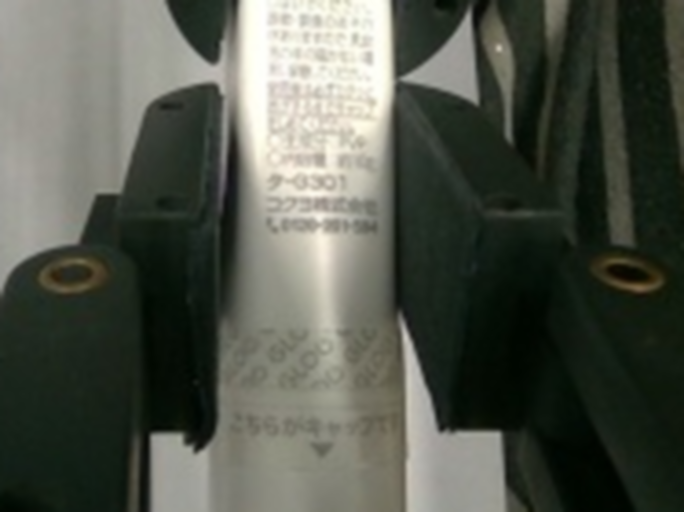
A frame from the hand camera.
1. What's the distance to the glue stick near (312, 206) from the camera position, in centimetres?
8.6
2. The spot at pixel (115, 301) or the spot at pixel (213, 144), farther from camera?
spot at pixel (213, 144)
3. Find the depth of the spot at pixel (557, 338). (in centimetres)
7.6
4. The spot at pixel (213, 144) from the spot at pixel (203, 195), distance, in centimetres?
1.4
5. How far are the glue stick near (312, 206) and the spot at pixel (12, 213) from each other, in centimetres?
13.8
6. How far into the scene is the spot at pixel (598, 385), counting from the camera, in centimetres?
6.8
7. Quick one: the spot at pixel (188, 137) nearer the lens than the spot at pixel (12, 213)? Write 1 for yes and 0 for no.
1
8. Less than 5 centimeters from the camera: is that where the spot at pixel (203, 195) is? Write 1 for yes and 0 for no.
0
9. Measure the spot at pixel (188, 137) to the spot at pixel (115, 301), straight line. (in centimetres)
2.6
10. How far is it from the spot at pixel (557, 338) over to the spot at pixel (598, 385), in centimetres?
0.8
